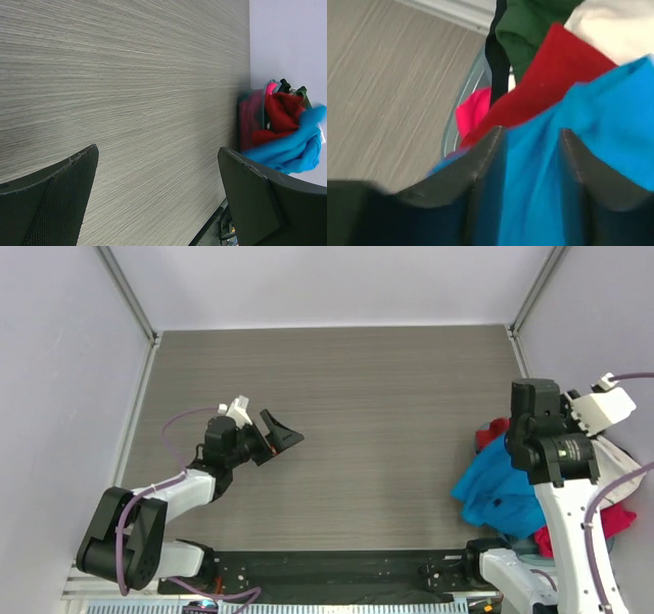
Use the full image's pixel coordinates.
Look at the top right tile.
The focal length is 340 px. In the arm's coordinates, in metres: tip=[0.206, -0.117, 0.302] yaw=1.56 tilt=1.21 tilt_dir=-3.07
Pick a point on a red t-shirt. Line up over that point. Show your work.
Red t-shirt: at (549, 76)
Where the gripper would land: (587, 184)
Gap right in the image: about -0.014 m
Gap up in the image: about 0.079 m
Image right, in the arm's axes = (cos(yaw), sin(yaw)) = (cos(1.56), sin(1.56)) = (0.011, 1.000)
Image up, in the arm's axes = (-sin(yaw), cos(yaw)) = (-1.000, 0.011)
Move = gap right * image right + gap up * image up = -0.014 * (0.011, 1.000) + 0.079 * (-1.000, 0.011) = (-0.079, -0.013) m
Goal = tip + move = (0.206, -0.117) + (-0.079, -0.013) = (0.127, -0.130) m
Length of the move = sqrt((-0.079)^2 + (-0.013)^2) = 0.080 m
Lined up to begin with (within 0.02 m)? 0.080 >= 0.02, so no
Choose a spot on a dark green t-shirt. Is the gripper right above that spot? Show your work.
Dark green t-shirt: at (536, 2)
Where the gripper would land: (587, 184)
Gap right in the image: about -0.029 m
Gap up in the image: about 0.164 m
Image right, in the arm's axes = (cos(yaw), sin(yaw)) = (cos(1.56), sin(1.56)) = (0.011, 1.000)
Image up, in the arm's axes = (-sin(yaw), cos(yaw)) = (-1.000, 0.011)
Move = gap right * image right + gap up * image up = -0.029 * (0.011, 1.000) + 0.164 * (-1.000, 0.011) = (-0.164, -0.027) m
Goal = tip + move = (0.206, -0.117) + (-0.164, -0.027) = (0.042, -0.144) m
Length of the move = sqrt((-0.164)^2 + (-0.027)^2) = 0.166 m
Lined up (within 0.02 m)? 0.166 >= 0.02, so no
